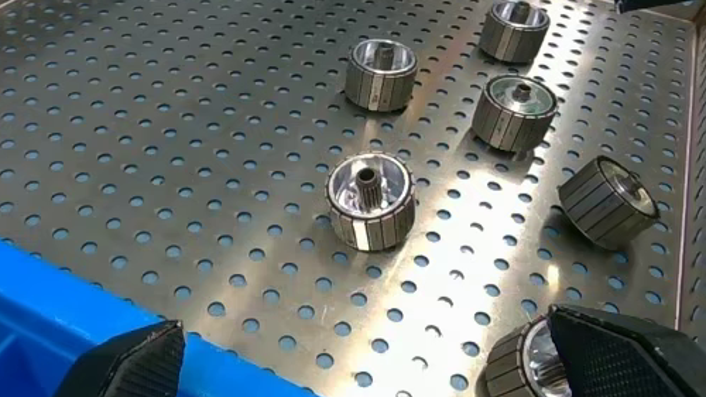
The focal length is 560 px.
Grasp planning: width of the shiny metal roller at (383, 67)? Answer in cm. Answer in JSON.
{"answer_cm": 3.8}
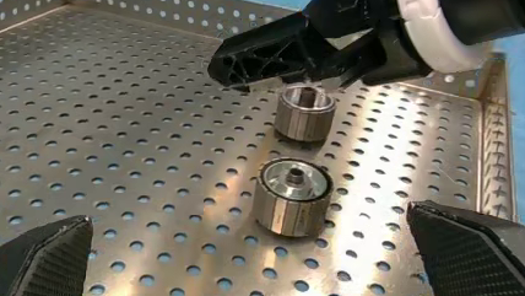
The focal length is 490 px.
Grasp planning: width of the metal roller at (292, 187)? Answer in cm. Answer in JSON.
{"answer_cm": 3.7}
